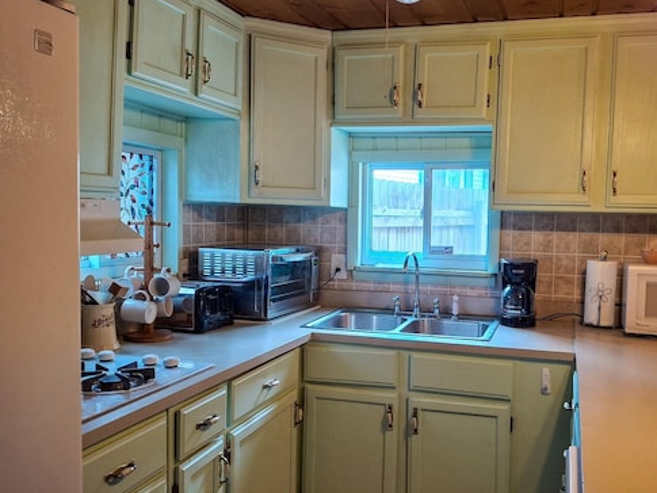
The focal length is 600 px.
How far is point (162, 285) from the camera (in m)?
2.21
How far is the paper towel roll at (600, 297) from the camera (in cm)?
264.5
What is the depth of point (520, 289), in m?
2.67
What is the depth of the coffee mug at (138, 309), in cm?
212.5
